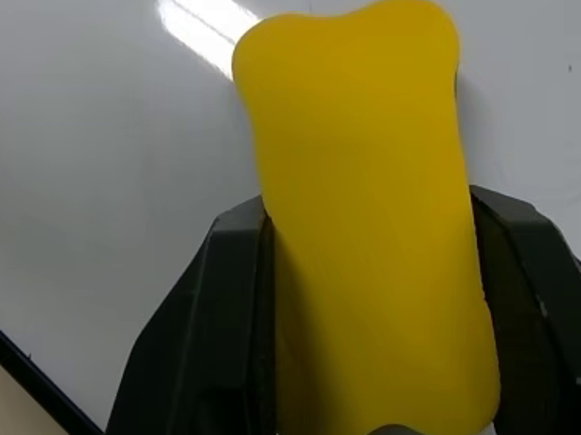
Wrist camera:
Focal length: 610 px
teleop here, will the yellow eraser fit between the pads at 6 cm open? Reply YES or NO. YES.
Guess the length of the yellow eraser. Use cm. 6.1 cm.
